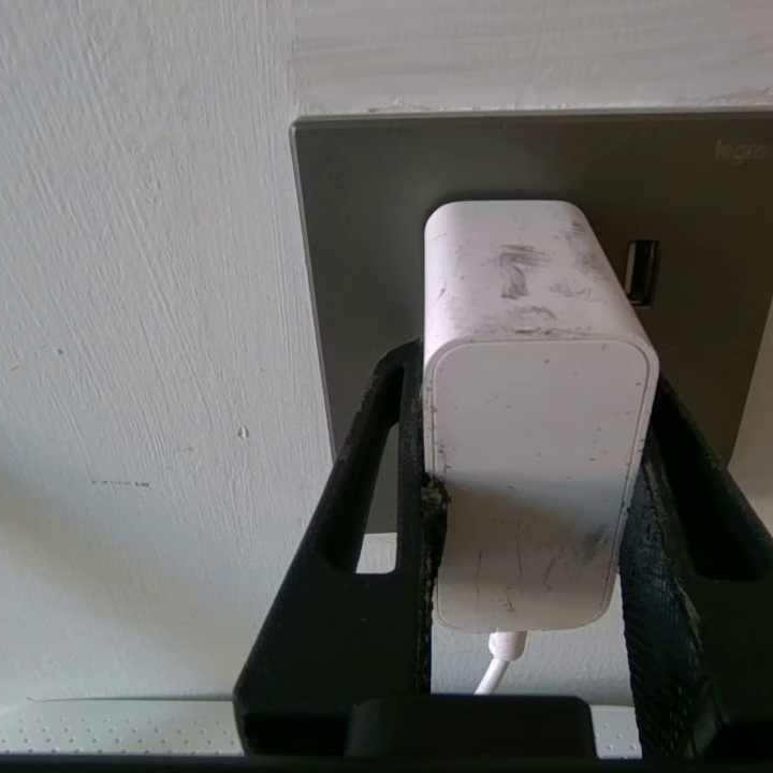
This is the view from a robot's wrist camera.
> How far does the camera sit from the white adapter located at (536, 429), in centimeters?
9.4 cm
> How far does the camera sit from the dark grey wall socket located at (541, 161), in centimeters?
11.6 cm
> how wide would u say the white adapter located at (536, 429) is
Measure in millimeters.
30 mm
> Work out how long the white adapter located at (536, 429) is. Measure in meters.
0.071 m
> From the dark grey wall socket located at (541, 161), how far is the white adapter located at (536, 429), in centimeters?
4.9 cm
